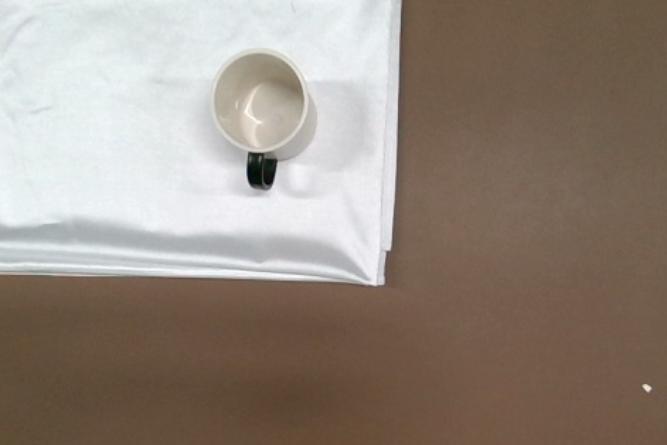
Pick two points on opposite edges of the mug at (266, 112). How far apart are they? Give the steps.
True size: about 11.2 cm
Edge pixels: (234, 55), (291, 156)
Size in pixels = sqrt((291 - 234)^2 + (156 - 55)^2) = 116 px
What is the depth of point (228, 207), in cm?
61.0
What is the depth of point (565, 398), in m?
0.61
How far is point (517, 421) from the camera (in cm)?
62.0
